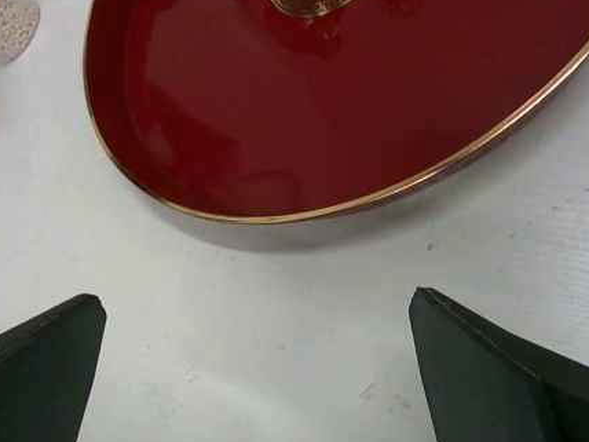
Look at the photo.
[request] Compute the depth of pixel 474,35 in camera coordinates. Give it in metres.
[reply] 0.226
[request] Is pixel 485,258 or is pixel 278,260 the farther one from the camera?
[reply] pixel 278,260
[request] distance from camera to pixel 370,295, in metres?
[reply] 0.218
[request] Range to pixel 73,245, in metres?
[reply] 0.314
[request] How much distance separates the camera from pixel 476,149, in metres?
[reply] 0.188
[request] Tell me how far into the scene pixel 138,357 sits, measured from the camera. Give it in metres.
[reply] 0.265
